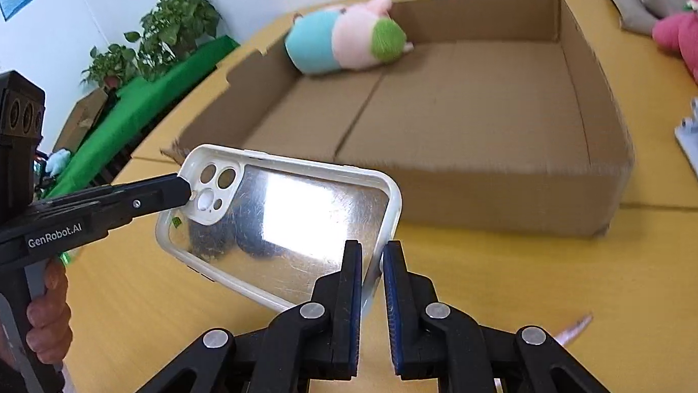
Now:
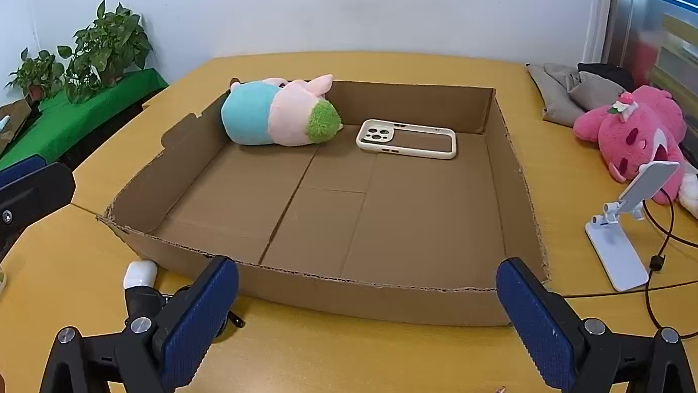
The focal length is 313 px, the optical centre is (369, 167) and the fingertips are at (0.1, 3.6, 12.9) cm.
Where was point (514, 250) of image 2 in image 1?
[595, 142]
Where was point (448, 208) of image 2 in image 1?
[525, 111]
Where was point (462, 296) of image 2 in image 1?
[540, 178]
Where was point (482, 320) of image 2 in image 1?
[563, 224]
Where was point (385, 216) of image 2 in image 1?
[457, 122]
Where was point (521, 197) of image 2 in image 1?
[597, 80]
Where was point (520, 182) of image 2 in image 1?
[594, 66]
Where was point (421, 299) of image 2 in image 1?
[495, 188]
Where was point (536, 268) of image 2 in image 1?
[621, 154]
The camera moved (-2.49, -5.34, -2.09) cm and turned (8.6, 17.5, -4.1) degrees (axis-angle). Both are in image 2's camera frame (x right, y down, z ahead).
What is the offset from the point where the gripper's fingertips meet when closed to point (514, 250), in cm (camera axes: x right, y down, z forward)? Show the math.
Same point in image 1: (595, 142)
Lens distortion: too large to triangulate
Depth by eye ≈ 27.5 cm
Right of the camera ≈ 14.3 cm
Down from the camera ≈ 8.2 cm
From the fingertips = (right, down, depth) − fingertips = (14.3, 8.2, 27.5) − (0.1, 3.6, 12.9) = (14.2, 4.6, 14.6) cm
Is that point where the fingertips would close? no
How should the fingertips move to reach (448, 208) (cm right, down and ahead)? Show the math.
Same point in image 1: (525, 111)
Lens distortion: too large to triangulate
Depth by eye ≈ 36.2 cm
Right of the camera ≈ 9.5 cm
Down from the camera ≈ 4.9 cm
From the fingertips = (right, down, depth) − fingertips = (9.5, 4.9, 36.2) − (0.1, 3.6, 12.9) = (9.4, 1.3, 23.3) cm
Is that point where the fingertips would close? no
